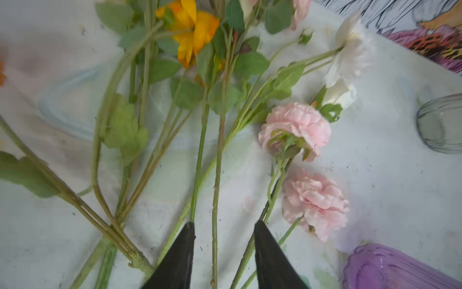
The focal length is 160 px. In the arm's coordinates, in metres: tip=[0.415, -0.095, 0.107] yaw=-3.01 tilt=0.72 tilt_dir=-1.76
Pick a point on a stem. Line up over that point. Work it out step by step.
Stem: pixel (289, 231)
Spot straight below the gripper: (200, 204)
Offset right in the image ≈ 0.116 m
Offset up in the image ≈ -0.036 m
Image right, in the arm's axes = (cos(yaw), sin(yaw)) = (cos(-3.01), sin(-3.01)) = (-0.991, -0.131)
Image up, in the arm's axes = (-sin(yaw), cos(yaw)) = (0.131, -0.991)
Move = offset right × image right + offset up × image up = 0.116 × (-0.991, -0.131) + (-0.036) × (0.131, -0.991) = (-0.120, 0.020) m
New position = tip + move = (0.415, -0.095) + (-0.120, 0.020) = (0.295, -0.075) m
Length of the move = √((-0.120)² + 0.020²) = 0.122 m
Lined up already (within 0.02 m)? 0.122 ≥ 0.02, so no
